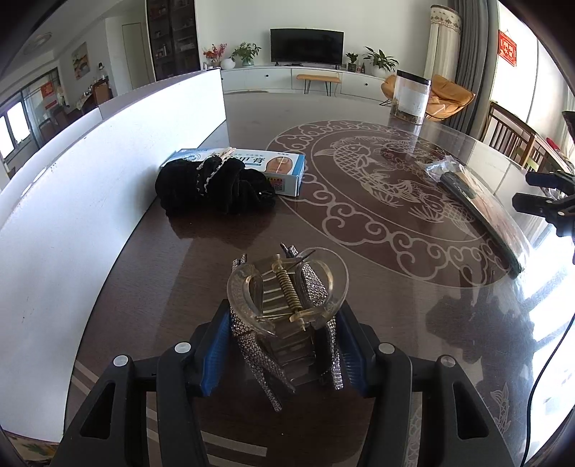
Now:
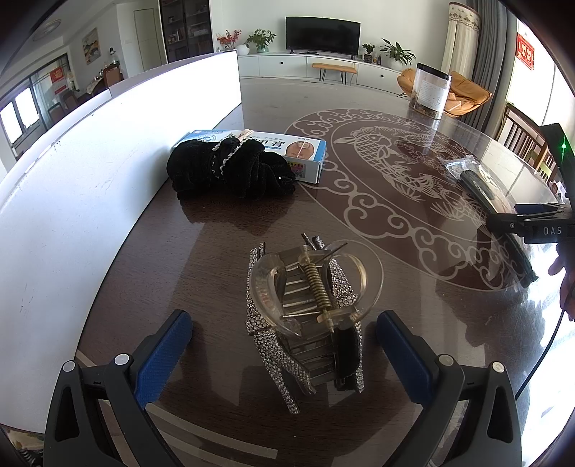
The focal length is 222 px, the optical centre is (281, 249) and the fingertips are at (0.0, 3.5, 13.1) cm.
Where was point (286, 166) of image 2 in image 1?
[265, 182]
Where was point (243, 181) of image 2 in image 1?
[226, 198]
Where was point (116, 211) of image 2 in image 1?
[110, 228]
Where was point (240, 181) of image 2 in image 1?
[222, 197]
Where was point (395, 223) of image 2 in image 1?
[373, 229]
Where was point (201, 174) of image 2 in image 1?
[187, 192]
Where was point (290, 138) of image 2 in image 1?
[270, 154]
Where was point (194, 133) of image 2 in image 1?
[180, 152]
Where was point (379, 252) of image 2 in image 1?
[357, 257]
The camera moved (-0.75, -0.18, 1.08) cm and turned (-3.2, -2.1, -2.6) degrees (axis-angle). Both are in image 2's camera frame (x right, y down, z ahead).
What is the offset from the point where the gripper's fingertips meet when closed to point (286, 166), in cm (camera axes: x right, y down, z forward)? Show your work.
Match in image 1: (265, 182)
Lens distortion: small
Corrected for the turn = (265, 182) rotated by (3.2, 2.1, 2.6) degrees = (276, 168)
Shift in x = 276 − 286 = -10 px
Pixels from centre = 276 − 281 = -5 px
Depth = (focal length × move right − pixels from centre × move ahead) ÷ shift = (222 × (-0.75) − (-5) × 1.08) ÷ (-10) = (-166.5 − (-5.4)) ÷ (-10) = -161.1 ÷ (-10) = 16.1 cm
Right of the camera ≈ 0.4 cm
Down from the camera ≈ -6.3 cm
From the fingertips = (right, down, depth) − fingertips = (0.4, -6.3, 16.1) − (0.0, 3.5, 13.1) = (0.4, -9.8, 3.0) cm
Between the fingers? no
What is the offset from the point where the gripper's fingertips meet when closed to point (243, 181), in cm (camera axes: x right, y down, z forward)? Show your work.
Match in image 1: (226, 198)
Lens distortion: small
Corrected for the turn = (226, 198) rotated by (3.2, 2.1, 2.6) degrees = (236, 183)
Shift in x = 236 − 243 = -7 px, too small to triangulate
Depth by eye ≈ 15.7 cm
Right of the camera ≈ -2.8 cm
Down from the camera ≈ -5.0 cm
From the fingertips = (right, down, depth) − fingertips = (-2.8, -5.0, 15.7) − (0.0, 3.5, 13.1) = (-2.8, -8.5, 2.6) cm
Between the fingers? no
